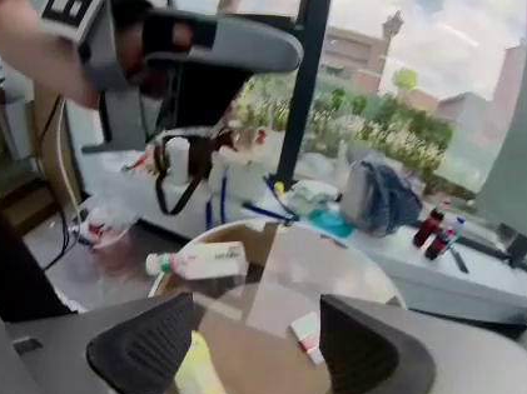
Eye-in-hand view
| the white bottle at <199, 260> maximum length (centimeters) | 21.7 |
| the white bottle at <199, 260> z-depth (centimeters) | 38.7 |
